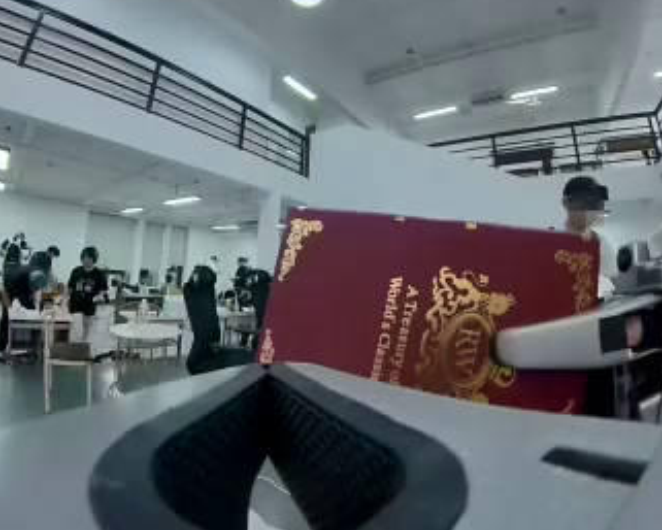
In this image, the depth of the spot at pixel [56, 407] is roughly 170 centimetres.
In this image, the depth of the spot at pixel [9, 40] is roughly 156 centimetres.
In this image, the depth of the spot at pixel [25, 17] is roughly 160 centimetres.
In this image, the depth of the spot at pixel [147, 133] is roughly 297 centimetres.
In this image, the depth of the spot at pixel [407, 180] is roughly 463 centimetres.
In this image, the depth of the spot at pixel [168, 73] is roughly 324 centimetres.
